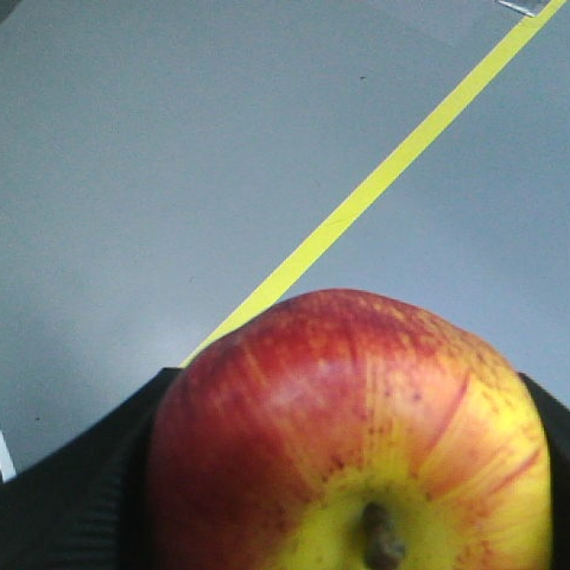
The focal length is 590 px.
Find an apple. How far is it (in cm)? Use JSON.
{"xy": [346, 434], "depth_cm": 8.2}
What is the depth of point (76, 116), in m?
1.617
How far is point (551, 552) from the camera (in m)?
0.087
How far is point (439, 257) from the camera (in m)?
1.277
